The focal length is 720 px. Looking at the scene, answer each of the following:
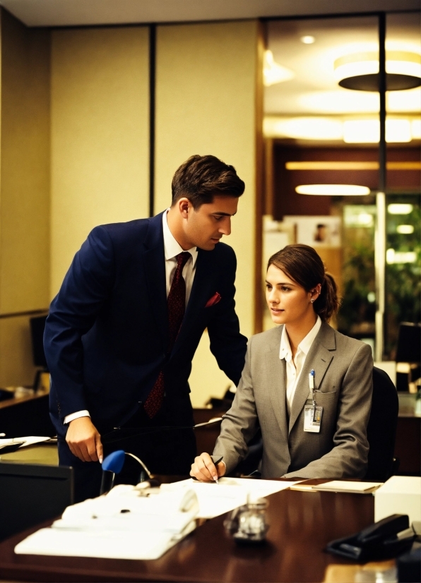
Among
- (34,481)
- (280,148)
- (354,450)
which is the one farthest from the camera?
(280,148)

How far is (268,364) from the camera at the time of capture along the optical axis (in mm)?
2438

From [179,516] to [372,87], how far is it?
4.46 metres

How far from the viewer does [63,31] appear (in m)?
5.35

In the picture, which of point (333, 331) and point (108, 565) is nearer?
point (108, 565)

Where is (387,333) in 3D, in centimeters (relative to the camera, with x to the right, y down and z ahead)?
(130, 31, 527)

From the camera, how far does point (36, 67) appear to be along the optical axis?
5.26m

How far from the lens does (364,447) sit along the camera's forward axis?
88.8 inches

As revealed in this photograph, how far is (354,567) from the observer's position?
4.32 ft

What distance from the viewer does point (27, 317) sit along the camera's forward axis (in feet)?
16.9

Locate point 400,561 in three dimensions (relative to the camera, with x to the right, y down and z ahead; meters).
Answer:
(0.33, 0.46, 1.23)

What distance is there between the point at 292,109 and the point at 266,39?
0.74 m

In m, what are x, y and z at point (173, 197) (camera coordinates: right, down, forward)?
(-0.13, -0.32, 2.44)

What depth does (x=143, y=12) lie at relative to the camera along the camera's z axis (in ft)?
16.4

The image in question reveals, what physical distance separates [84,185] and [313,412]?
3542mm

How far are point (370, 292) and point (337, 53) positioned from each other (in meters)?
2.61

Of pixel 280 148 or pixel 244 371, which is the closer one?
pixel 244 371

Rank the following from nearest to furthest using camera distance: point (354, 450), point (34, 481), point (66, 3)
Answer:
point (34, 481)
point (354, 450)
point (66, 3)

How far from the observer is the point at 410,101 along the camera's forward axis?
5.22 m

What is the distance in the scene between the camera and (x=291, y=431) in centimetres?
234

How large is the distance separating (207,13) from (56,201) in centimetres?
175

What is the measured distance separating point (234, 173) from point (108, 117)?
3.25 meters
